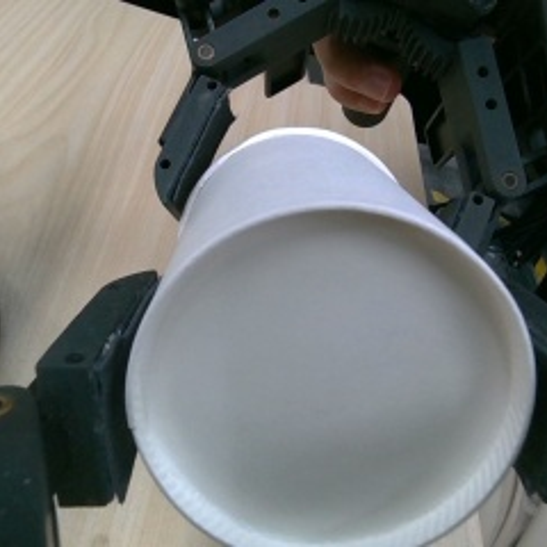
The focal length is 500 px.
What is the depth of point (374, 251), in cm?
6.9
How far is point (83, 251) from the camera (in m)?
0.244
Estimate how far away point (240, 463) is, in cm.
7.7
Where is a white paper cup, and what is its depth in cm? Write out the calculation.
Position in the image: (331, 381)
Opposite edges: (178, 507), (447, 231)
Size in the image = sqrt((447 - 178)^2 + (507 - 231)^2) = 385 px
Real size: about 5.7 cm
Depth = focal length * real size / size in the image = 500 * 5.7 / 385 = 7.4 cm
